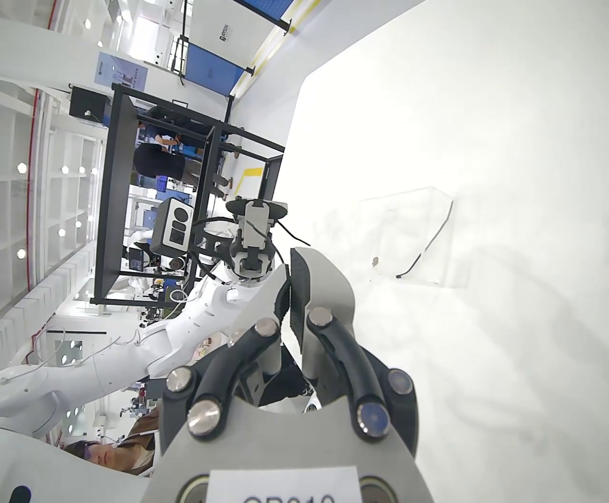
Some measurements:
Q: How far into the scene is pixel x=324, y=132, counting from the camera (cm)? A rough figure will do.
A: 47 centimetres
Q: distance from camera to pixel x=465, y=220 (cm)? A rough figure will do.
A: 22 centimetres
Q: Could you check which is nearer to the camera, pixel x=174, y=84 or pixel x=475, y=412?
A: Pixel x=475, y=412
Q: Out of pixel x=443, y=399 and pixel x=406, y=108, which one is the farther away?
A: Pixel x=406, y=108
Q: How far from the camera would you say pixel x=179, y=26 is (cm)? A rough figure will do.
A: 353 centimetres
